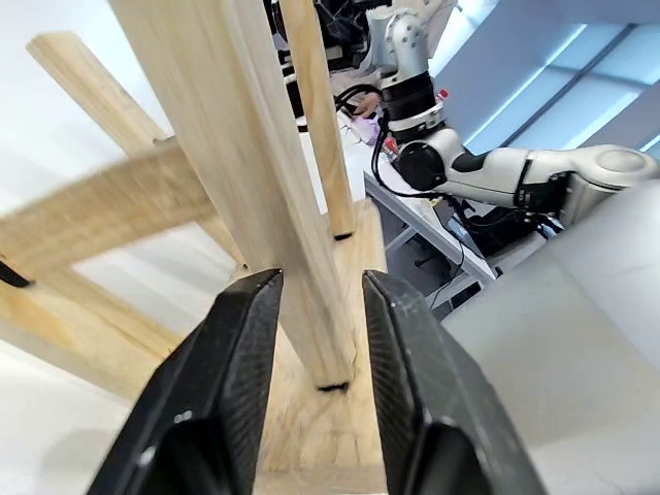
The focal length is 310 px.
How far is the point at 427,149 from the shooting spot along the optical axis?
0.380m

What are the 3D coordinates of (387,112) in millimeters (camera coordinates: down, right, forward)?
(-184, 71, 381)

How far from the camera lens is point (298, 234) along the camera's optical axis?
0.315 ft

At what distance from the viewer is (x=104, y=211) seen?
0.364ft

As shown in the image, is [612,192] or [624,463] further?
[612,192]

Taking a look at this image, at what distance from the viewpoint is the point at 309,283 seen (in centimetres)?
10.8

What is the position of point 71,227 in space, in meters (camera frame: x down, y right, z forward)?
(-0.014, -0.096, 0.117)

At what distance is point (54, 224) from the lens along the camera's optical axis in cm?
11.7

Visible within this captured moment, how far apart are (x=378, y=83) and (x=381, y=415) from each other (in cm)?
37.6

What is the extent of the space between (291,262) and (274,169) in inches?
1.23

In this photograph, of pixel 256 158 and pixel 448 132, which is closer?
pixel 256 158

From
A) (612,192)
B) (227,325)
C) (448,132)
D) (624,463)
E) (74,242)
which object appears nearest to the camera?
(227,325)

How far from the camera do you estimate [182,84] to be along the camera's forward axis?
75 mm

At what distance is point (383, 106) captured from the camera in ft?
1.248

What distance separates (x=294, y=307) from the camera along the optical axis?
0.116 m

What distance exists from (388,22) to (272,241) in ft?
1.075

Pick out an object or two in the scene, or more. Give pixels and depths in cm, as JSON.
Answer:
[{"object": "crossbar", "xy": [104, 211], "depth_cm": 11.1}]

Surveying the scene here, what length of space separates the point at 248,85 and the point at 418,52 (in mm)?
331
